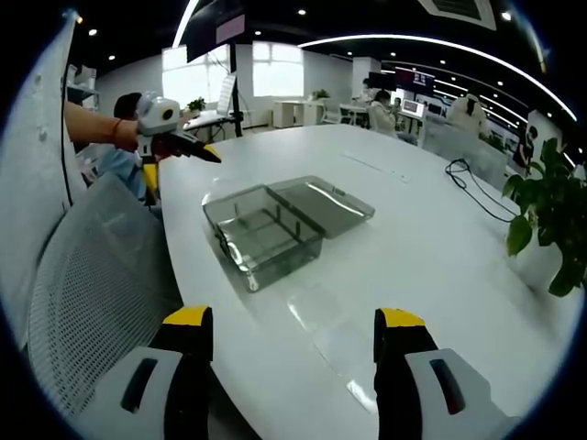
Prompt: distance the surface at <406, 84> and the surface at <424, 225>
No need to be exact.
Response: 108 inches

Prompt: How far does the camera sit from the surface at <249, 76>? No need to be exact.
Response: 149 inches

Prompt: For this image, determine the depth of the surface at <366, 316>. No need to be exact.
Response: 7 inches

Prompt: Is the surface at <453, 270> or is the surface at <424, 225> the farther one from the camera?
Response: The surface at <424, 225>

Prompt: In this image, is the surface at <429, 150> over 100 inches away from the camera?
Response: No

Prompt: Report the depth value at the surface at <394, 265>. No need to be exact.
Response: 10 inches

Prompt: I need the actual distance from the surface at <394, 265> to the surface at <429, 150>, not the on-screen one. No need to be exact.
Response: 66 inches

